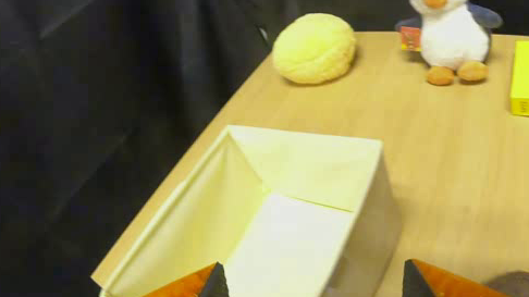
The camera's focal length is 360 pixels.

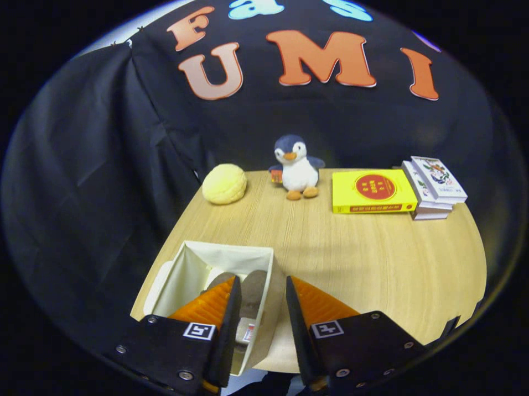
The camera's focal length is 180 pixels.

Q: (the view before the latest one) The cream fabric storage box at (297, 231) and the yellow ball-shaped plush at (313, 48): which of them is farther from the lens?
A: The yellow ball-shaped plush
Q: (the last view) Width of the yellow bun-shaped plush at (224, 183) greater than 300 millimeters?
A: No
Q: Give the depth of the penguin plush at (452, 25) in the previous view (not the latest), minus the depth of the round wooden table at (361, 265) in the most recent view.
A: 160 millimeters
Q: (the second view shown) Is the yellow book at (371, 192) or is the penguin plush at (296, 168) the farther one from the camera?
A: The penguin plush
